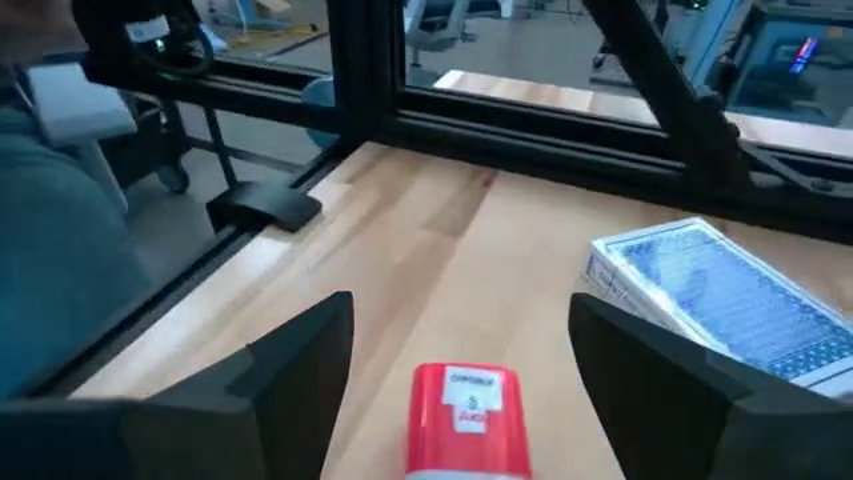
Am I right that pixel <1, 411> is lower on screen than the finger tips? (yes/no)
Yes
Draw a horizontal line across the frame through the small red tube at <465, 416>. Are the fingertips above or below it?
Above
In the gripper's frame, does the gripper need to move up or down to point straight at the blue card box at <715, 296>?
Down
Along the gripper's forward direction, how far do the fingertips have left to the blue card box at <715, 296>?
5.6cm
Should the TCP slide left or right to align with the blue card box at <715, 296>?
Right
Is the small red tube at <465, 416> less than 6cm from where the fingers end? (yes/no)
Yes
